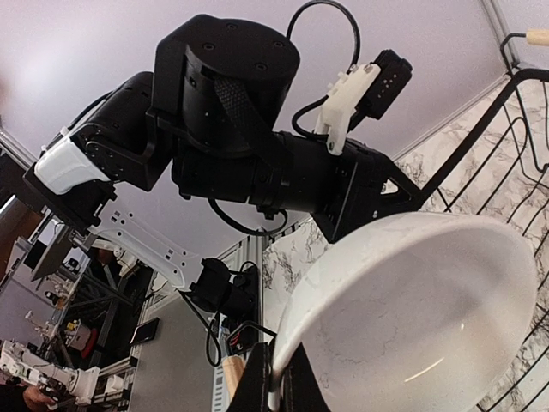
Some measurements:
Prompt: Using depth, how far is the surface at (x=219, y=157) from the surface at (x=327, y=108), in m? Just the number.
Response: 0.091

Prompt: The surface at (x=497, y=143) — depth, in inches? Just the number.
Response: 14.7

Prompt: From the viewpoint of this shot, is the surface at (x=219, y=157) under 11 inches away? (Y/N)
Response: Y

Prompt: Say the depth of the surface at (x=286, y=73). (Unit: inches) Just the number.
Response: 5.1

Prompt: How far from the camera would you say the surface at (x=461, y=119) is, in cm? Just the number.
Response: 46.5

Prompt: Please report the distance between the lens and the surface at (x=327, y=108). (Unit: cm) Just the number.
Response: 20.8

